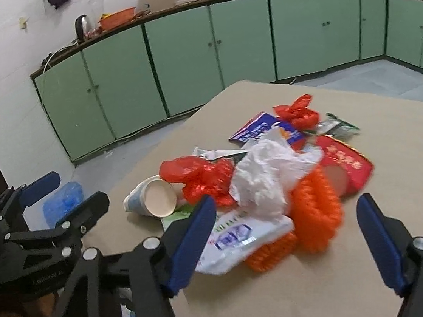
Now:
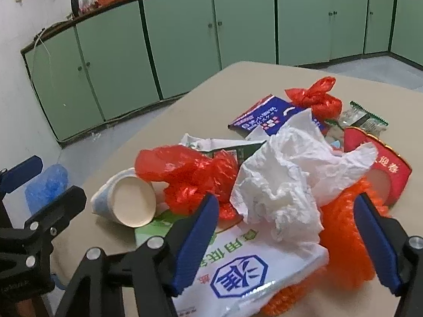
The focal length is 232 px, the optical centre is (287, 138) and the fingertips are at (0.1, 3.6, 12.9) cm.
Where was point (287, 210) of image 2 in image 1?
[261, 192]
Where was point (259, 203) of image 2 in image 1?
[245, 190]
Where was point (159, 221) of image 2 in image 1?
[178, 212]
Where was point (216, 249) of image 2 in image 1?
[220, 225]
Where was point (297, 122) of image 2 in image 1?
[270, 135]
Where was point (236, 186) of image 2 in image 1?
[232, 181]
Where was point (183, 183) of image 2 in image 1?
[196, 182]
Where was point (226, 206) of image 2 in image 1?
[227, 196]
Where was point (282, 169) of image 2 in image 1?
[259, 167]
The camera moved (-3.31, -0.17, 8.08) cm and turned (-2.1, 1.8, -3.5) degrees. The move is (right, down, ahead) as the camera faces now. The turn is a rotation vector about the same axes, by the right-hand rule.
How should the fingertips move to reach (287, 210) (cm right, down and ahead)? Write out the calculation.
Match in image 1: (261, 192)
Lens distortion: small
With the camera's turn undone = (261, 192) rotated by (2.1, -1.8, 3.5) degrees = (251, 181)
Shift in x = 251 - 287 = -36 px
Pixels from centre = 251 - 287 = -36 px
Depth = (focal length * move right - pixels from centre * move ahead) / shift = (232 * (-3.31) - (-36) * 8.08) / (-36) = (-767.92 - (-290.88)) / (-36) = -477.04 / (-36) = 13.3 cm
Right of the camera = (x - centre x) * depth / focal length = (287 - 287) * 13.3 / 232 = 0.0 cm
Down from the camera = (y - centre y) * depth / focal length = (210 - 138) * 13.3 / 232 = 4.1 cm
Offset = (right, down, depth) - fingertips = (0.0, 4.1, 13.3) - (0.1, 3.6, 12.9) = (-0.1, 0.5, 0.4) cm
Would closing now pinch that exact spot? yes
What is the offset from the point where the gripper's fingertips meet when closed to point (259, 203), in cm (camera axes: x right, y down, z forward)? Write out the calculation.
Match in image 1: (245, 190)
Lens distortion: small
With the camera's turn undone = (245, 190) rotated by (2.1, -1.8, 3.5) degrees = (235, 179)
Shift in x = 235 - 259 = -24 px
Pixels from centre = 235 - 287 = -52 px
Depth = (focal length * move right - pixels from centre * move ahead) / shift = (232 * (-3.31) - (-52) * 8.08) / (-24) = (-767.92 - (-420.16)) / (-24) = -347.76 / (-24) = 14.5 cm
Right of the camera = (x - centre x) * depth / focal length = (259 - 287) * 14.5 / 232 = -1.8 cm
Down from the camera = (y - centre y) * depth / focal length = (203 - 138) * 14.5 / 232 = 4.1 cm
Offset = (right, down, depth) - fingertips = (-1.8, 4.1, 14.5) - (0.1, 3.6, 12.9) = (-1.9, 0.5, 1.6) cm
Would closing now pinch that exact spot? maybe
